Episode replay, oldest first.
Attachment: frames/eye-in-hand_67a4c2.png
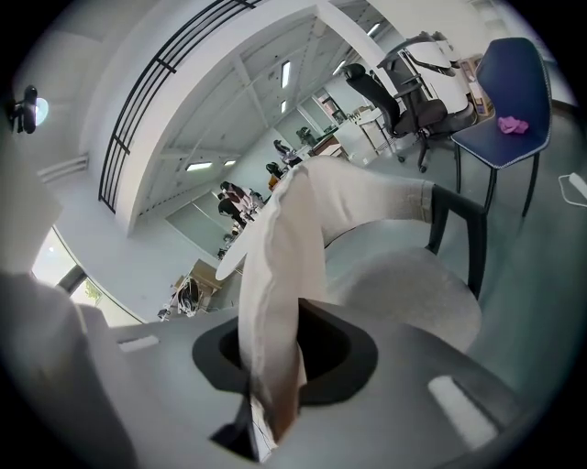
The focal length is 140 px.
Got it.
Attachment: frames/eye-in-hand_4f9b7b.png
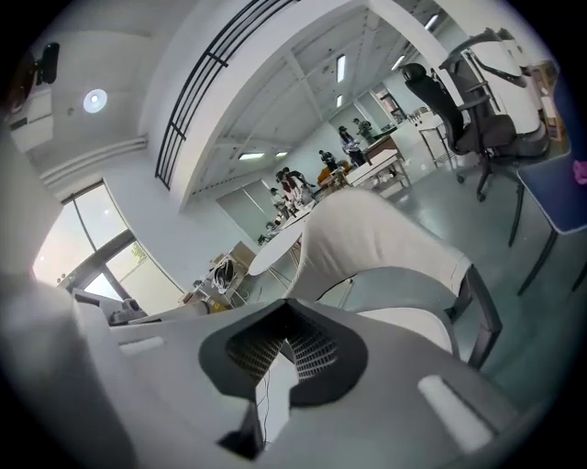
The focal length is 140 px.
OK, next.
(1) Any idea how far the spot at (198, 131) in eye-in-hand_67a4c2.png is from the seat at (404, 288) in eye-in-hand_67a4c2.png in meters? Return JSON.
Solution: {"answer_m": 3.76}
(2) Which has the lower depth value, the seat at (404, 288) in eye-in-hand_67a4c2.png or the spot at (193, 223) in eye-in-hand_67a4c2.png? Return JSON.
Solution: {"answer": "seat at (404, 288) in eye-in-hand_67a4c2.png"}
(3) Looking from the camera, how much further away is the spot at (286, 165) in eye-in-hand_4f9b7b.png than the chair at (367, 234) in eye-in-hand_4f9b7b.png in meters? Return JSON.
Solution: {"answer_m": 5.35}
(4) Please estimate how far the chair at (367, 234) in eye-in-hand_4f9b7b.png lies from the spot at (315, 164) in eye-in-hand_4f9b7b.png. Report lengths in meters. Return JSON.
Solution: {"answer_m": 5.92}
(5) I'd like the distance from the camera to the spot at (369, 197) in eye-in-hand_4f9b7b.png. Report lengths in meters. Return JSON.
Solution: {"answer_m": 0.32}
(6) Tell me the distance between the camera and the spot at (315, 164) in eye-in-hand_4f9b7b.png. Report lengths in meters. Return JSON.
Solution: {"answer_m": 5.49}
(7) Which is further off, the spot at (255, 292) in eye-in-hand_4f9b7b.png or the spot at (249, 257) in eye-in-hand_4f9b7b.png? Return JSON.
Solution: {"answer": "spot at (249, 257) in eye-in-hand_4f9b7b.png"}
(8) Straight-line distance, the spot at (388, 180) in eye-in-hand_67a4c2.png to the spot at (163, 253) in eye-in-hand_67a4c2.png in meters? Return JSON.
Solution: {"answer_m": 3.99}
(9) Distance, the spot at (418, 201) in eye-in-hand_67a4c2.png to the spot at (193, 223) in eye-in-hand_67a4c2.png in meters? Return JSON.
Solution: {"answer_m": 4.98}
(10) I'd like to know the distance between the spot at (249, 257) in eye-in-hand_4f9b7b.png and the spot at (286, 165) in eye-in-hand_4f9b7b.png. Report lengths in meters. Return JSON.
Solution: {"answer_m": 4.31}
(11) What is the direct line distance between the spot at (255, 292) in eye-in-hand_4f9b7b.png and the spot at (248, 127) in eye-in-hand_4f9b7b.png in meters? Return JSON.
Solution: {"answer_m": 3.42}
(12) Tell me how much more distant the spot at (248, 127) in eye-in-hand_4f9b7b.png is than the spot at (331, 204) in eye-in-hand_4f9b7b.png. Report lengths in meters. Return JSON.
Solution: {"answer_m": 2.23}
